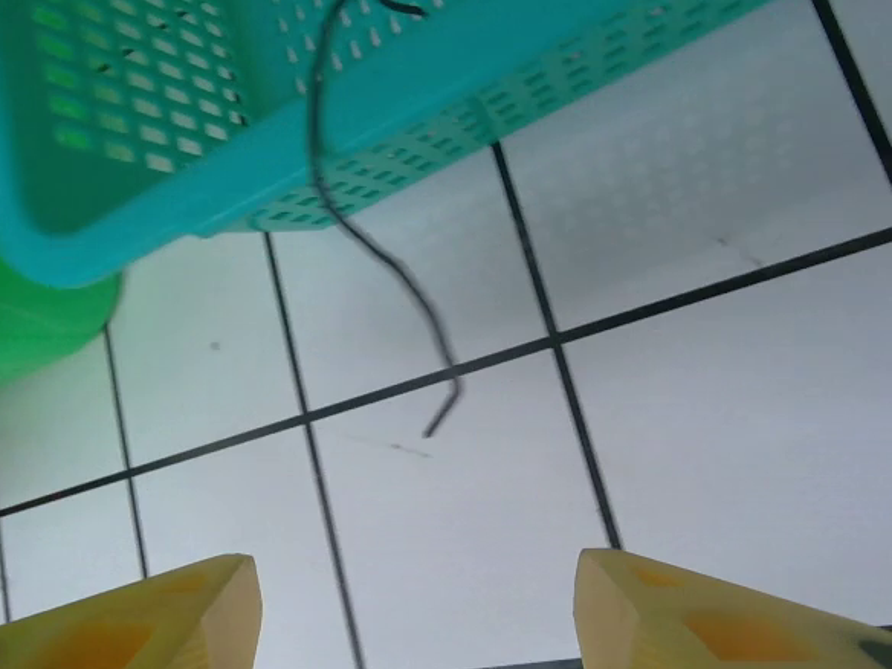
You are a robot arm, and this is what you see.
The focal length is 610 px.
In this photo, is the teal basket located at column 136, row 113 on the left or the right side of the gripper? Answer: left
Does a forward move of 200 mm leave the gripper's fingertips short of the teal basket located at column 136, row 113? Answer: no
